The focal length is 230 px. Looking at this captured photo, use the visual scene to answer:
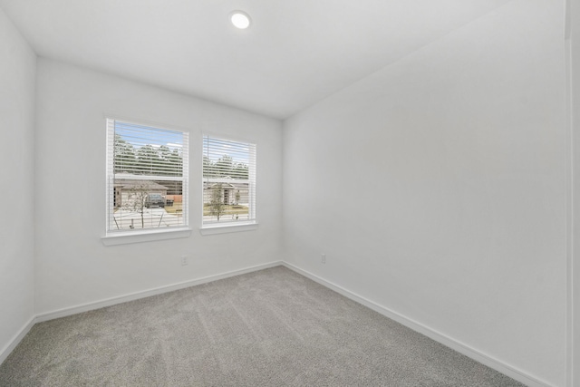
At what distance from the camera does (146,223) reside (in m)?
2.85

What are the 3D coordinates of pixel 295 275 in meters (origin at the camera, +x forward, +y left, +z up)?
(3.46, -0.09, -1.24)

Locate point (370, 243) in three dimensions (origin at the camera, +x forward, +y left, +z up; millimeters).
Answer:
(2541, -883, -549)

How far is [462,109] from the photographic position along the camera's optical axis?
1820mm

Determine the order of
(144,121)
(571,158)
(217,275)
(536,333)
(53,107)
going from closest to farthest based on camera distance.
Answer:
(571,158), (536,333), (53,107), (144,121), (217,275)

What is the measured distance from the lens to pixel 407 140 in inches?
86.3

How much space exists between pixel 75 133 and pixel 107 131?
0.27 meters

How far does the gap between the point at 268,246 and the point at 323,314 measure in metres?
1.65

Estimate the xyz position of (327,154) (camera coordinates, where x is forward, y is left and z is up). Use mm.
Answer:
(3086, -503, 521)

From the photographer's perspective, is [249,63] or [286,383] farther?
[249,63]

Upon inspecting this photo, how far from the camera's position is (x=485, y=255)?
67.5 inches

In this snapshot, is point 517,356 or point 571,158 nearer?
point 571,158

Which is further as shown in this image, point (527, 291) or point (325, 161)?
point (325, 161)

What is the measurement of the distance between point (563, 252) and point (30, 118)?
165 inches

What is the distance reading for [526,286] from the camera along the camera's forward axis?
154cm

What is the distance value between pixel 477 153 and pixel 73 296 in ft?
12.9

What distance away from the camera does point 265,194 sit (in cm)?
380

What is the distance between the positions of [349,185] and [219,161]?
6.22ft

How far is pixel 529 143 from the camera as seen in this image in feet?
4.98

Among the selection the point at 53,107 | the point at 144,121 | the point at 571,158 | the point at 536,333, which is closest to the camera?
the point at 571,158

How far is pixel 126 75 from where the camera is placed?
255cm

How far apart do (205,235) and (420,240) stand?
2.62 m

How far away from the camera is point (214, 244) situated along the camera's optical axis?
10.8 ft
